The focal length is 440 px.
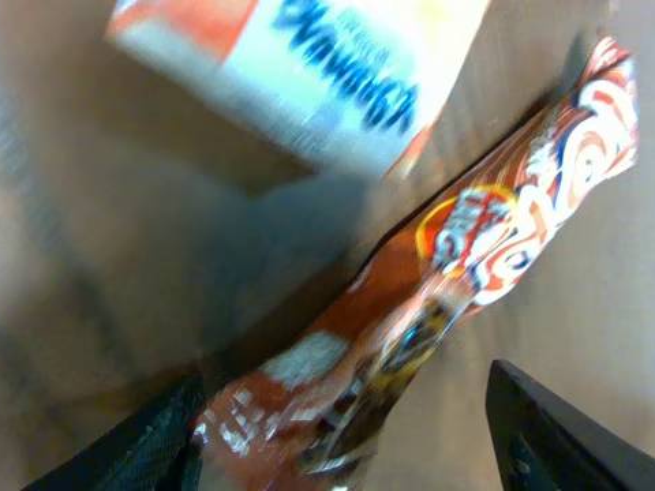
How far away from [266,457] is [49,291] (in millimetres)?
51

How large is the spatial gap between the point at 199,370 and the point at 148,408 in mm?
23

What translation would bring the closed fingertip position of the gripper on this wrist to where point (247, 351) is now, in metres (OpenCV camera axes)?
(-0.019, -0.010, 0.009)

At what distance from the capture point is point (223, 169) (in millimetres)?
92

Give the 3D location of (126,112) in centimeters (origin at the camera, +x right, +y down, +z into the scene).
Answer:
(-3.6, -2.4, 8.0)

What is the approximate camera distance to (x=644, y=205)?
0.733ft

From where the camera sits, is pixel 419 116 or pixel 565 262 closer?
pixel 419 116

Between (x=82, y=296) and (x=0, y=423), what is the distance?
1.00 inches

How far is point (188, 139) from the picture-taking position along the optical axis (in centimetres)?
8.7

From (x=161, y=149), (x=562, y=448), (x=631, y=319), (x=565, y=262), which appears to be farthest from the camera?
(x=631, y=319)

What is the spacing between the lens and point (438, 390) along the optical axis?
0.151 metres

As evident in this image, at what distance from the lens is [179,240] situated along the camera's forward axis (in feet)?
0.294

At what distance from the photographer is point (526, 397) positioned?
7.6 centimetres

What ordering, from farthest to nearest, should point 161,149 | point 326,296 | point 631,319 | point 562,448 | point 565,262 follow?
1. point 631,319
2. point 565,262
3. point 326,296
4. point 161,149
5. point 562,448

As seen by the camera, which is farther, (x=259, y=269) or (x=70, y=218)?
(x=259, y=269)

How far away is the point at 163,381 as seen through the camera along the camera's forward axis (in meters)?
0.093

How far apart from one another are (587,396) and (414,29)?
222mm

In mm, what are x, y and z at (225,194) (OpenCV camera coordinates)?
(-21, -11, 94)

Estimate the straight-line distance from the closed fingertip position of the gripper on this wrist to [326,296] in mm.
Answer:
29

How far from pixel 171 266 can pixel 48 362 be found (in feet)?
0.089

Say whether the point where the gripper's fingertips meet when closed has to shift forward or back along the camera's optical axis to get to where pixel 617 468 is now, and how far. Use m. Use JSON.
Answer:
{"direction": "back", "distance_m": 0.039}

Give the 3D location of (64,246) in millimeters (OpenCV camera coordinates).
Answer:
(-46, 0, 78)

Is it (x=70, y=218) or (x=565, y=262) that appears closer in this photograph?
(x=70, y=218)

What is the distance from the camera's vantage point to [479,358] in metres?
0.161

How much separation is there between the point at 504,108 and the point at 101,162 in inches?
4.74

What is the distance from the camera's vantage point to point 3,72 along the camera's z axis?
69mm

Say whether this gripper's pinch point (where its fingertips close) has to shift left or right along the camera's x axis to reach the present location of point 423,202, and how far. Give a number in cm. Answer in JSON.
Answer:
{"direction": "right", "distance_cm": 2.8}
